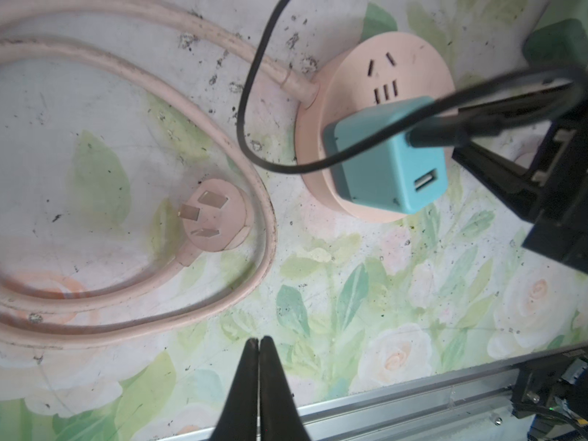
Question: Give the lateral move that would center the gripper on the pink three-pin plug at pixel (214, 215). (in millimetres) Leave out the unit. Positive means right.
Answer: -21

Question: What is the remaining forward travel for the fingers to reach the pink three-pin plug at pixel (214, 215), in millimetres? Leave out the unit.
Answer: 48

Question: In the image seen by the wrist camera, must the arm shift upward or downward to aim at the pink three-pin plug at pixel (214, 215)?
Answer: up

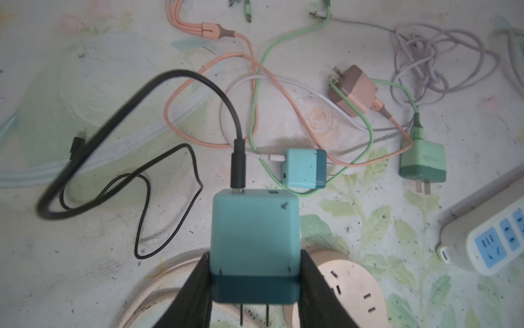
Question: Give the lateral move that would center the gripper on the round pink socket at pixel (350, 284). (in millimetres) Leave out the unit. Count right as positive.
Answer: 98

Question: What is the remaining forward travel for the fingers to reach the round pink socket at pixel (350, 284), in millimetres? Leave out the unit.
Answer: 51

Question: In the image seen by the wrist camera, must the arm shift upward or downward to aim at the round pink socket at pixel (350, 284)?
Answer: down

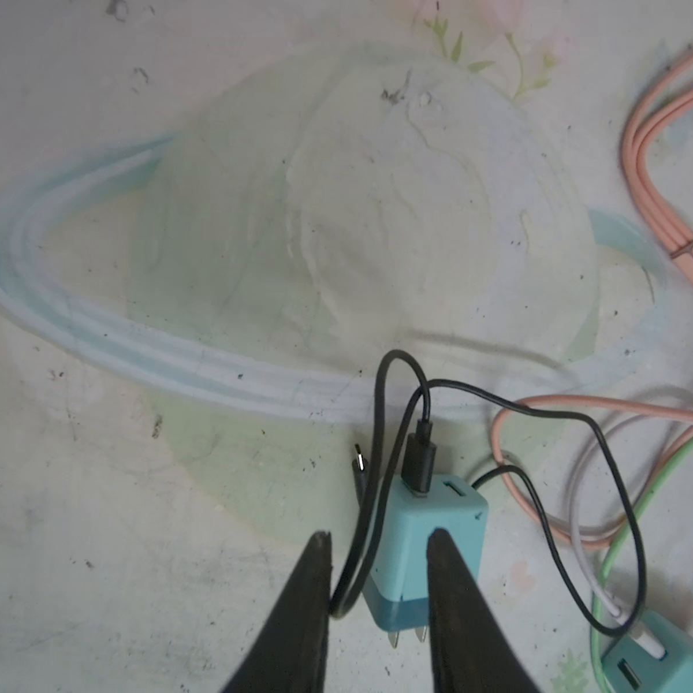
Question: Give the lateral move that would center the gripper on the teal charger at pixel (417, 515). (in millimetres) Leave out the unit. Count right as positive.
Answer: 14

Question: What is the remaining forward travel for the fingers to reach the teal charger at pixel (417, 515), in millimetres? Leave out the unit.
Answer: 33

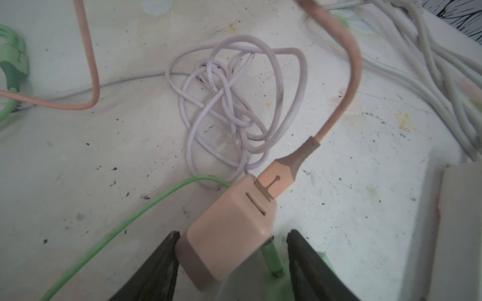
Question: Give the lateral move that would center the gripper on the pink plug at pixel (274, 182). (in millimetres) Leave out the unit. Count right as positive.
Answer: 18

